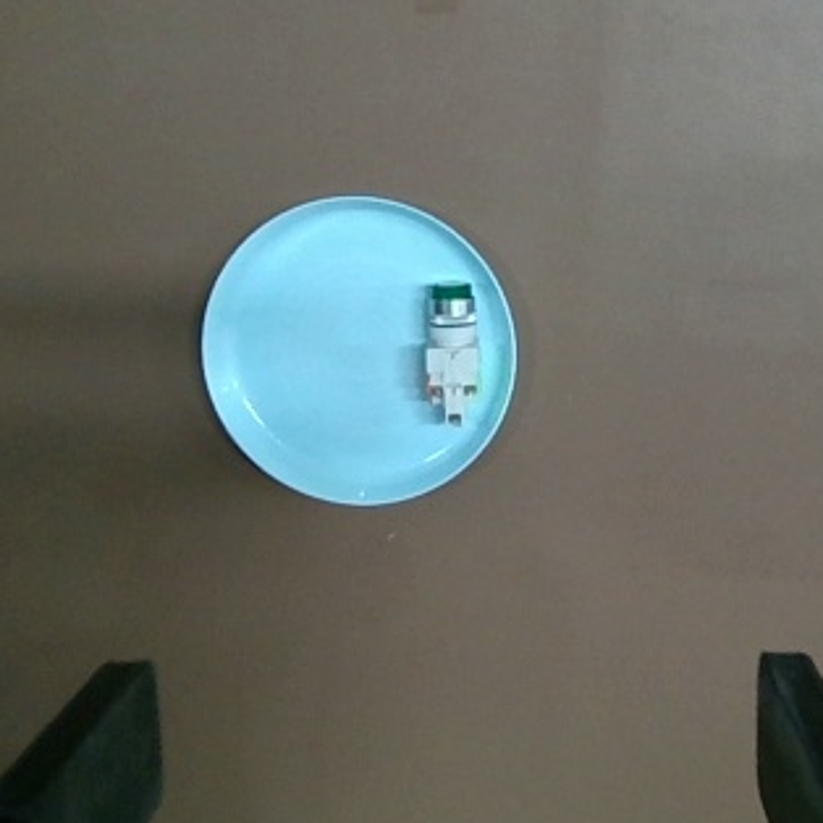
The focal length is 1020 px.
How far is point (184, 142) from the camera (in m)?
0.597
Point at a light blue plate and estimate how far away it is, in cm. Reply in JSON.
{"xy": [318, 300], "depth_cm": 60.5}
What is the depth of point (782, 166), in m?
0.593
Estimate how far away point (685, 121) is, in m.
0.590
